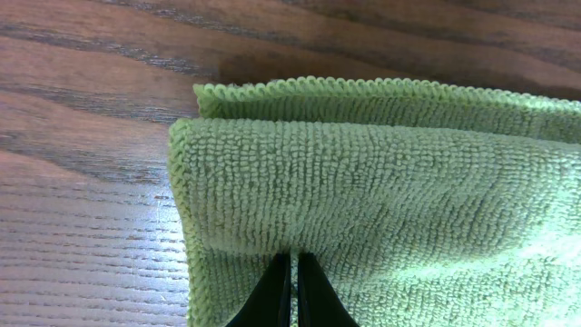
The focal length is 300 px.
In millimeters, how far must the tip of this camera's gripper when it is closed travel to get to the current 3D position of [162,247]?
42

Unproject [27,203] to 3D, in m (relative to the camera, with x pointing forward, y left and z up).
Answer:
(0.089, 0.081, -0.012)

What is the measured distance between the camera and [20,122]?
0.271 feet

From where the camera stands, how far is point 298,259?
0.090 metres

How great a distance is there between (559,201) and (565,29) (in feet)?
0.165

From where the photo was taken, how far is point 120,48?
7.9cm

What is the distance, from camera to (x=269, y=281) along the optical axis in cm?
7.3

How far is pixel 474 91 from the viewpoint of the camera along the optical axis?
85 mm

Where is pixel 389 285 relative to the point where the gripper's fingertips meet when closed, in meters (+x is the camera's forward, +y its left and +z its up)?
(0.001, -0.033, -0.006)

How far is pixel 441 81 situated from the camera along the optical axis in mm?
86

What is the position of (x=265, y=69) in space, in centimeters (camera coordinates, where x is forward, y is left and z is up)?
(8.3, 0.8, 2.7)

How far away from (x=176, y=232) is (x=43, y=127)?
4.8 cm

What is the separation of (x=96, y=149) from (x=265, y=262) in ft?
0.198

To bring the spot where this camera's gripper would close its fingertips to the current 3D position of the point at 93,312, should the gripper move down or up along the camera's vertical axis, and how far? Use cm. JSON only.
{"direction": "down", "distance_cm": 1.8}

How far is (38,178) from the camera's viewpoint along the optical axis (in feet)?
0.286

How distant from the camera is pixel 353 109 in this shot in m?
0.084

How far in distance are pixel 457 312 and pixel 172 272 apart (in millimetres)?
99

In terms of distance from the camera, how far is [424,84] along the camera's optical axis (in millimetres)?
83

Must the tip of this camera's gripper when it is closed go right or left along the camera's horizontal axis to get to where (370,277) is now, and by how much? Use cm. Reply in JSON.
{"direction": "right", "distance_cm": 2.6}

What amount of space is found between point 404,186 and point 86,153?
0.304ft

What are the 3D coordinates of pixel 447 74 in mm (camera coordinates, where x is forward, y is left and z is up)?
(86, -45, 26)
